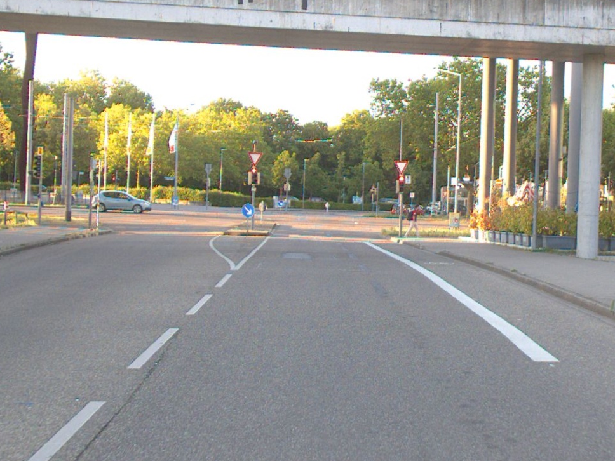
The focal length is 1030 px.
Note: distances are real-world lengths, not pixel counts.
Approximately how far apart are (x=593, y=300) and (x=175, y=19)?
15438 mm

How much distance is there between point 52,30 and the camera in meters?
29.6

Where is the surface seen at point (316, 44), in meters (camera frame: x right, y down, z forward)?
(0.28, -5.13, 29.63)

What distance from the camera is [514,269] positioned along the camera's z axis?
21.2 meters

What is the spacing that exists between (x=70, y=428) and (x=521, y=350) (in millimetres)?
5006

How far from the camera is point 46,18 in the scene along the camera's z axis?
27269 mm

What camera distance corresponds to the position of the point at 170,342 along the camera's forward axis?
35.5 ft

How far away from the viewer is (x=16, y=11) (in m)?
26.7

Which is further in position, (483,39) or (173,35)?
(173,35)

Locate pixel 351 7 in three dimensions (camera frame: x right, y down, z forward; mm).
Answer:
(1135, -5589, 26736)

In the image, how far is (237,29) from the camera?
2750 cm

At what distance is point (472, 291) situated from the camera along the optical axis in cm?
1722

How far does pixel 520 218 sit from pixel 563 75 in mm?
12042

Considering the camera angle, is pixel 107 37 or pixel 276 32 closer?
pixel 276 32

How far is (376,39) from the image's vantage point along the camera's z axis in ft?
92.0

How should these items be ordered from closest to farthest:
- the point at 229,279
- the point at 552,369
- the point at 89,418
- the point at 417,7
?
the point at 89,418 → the point at 552,369 → the point at 229,279 → the point at 417,7

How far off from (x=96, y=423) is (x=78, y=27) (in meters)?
23.1

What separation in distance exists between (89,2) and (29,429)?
21293 mm

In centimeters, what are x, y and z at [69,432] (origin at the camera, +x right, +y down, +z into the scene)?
(-151, 123, 673)

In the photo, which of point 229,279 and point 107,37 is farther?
point 107,37

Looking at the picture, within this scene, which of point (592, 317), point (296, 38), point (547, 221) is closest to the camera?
point (592, 317)

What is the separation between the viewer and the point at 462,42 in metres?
28.0

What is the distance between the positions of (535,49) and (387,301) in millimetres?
15464
